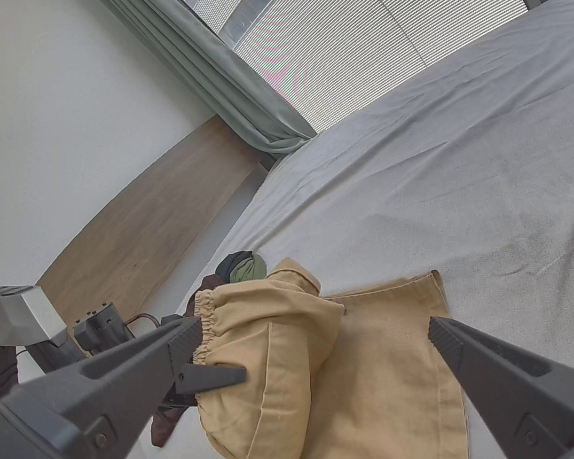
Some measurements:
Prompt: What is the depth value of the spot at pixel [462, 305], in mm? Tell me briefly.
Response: 207 millimetres, roughly.

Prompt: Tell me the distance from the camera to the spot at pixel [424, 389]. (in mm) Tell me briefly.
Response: Depth: 188 millimetres.

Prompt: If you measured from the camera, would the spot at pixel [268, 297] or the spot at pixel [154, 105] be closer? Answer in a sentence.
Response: That would be the spot at pixel [268, 297].

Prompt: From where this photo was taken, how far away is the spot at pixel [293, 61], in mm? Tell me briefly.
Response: Roughly 1077 millimetres.

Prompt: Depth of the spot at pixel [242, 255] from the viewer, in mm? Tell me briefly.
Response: 675 millimetres.

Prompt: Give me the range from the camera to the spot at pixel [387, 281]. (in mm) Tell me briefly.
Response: Looks like 296 millimetres.

